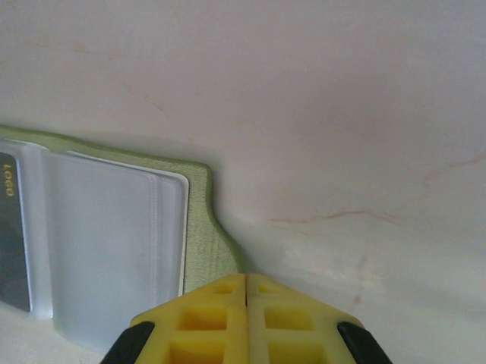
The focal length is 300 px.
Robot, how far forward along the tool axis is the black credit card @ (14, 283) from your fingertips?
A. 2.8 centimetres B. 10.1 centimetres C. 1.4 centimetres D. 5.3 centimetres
D
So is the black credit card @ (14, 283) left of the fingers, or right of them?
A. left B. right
A
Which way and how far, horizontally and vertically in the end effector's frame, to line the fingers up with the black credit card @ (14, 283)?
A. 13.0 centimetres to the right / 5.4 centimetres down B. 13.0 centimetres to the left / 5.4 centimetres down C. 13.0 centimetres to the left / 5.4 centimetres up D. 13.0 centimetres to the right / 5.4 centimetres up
B
